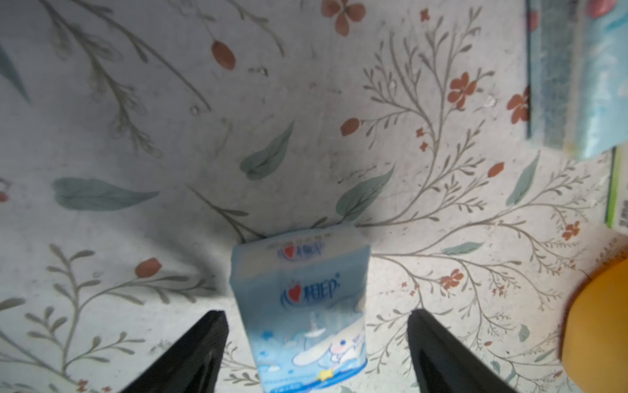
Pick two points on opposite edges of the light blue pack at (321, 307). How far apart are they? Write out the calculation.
Real span ≈ 4.6 cm
Endpoints: (243, 322), (366, 299)
Span in the image = √((366 − 243)² + (322 − 299)²) = 125 px
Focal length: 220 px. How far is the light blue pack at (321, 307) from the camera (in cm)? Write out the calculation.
Distance = focal length × real span / span in the image = 220 × 4.6 / 125 = 8.1 cm
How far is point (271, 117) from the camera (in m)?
0.080
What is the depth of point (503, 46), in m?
0.088
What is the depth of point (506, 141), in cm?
10.6
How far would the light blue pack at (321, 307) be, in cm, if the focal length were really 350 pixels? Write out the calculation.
Distance = focal length × real span / span in the image = 350 × 4.6 / 125 = 12.9 cm
